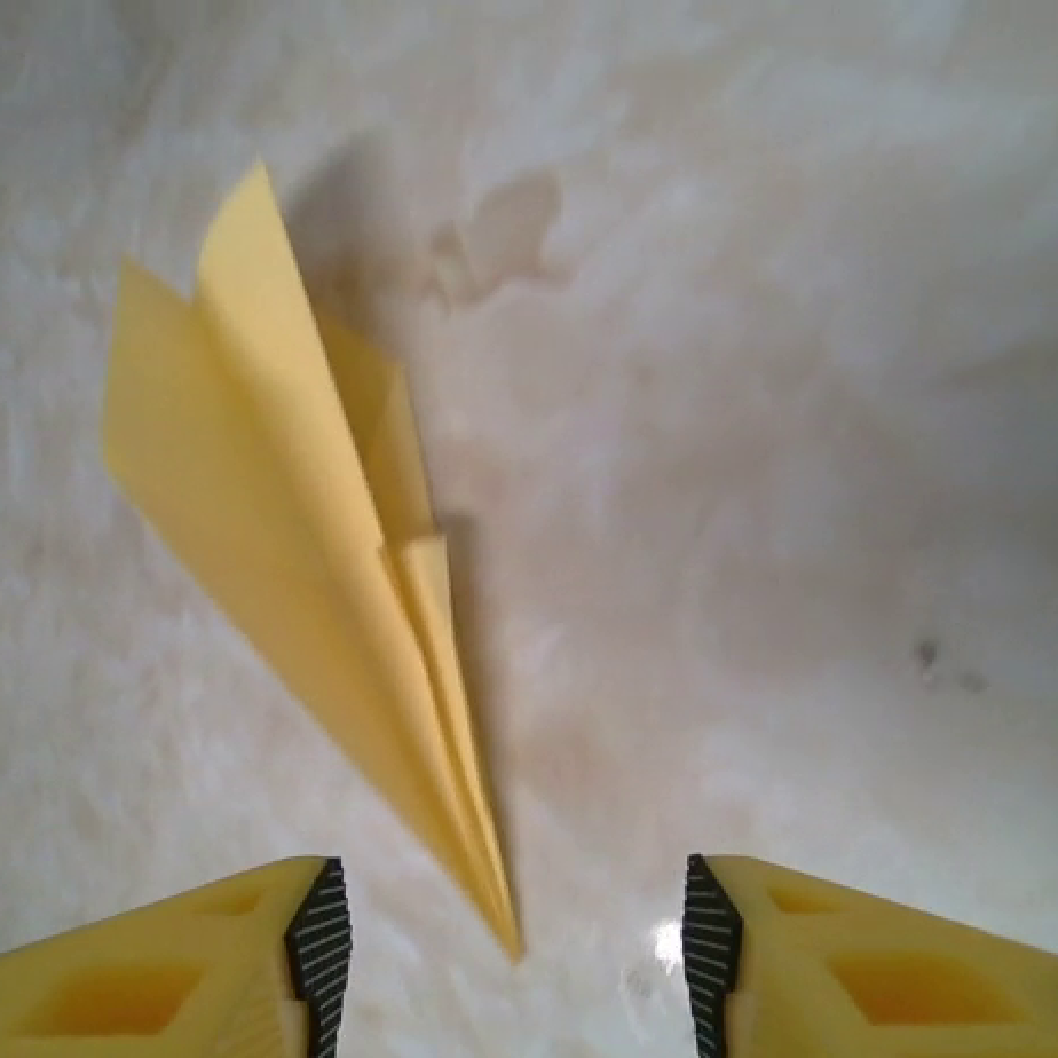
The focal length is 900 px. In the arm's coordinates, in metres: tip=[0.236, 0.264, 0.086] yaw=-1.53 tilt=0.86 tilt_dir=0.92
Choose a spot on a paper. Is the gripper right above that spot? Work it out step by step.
Paper: at (259, 424)
Where the gripper would land: (823, 787)
Offset right in the image: about -0.130 m
Offset up in the image: about 0.076 m
Image right, in the arm's axes = (cos(yaw), sin(yaw)) = (cos(-1.53), sin(-1.53)) = (0.041, -0.999)
Image up, in the arm's axes = (-sin(yaw), cos(yaw)) = (0.999, 0.041)
Move = offset right * image right + offset up * image up = -0.130 * (0.041, -0.999) + 0.076 * (0.999, 0.041) = (0.071, 0.133) m
Target = tip + move = (0.236, 0.264) + (0.071, 0.133) = (0.307, 0.397) m
Length of the move = sqrt(0.071^2 + 0.133^2) = 0.151 m
Lined up (within 0.02 m)? 0.151 >= 0.02, so no
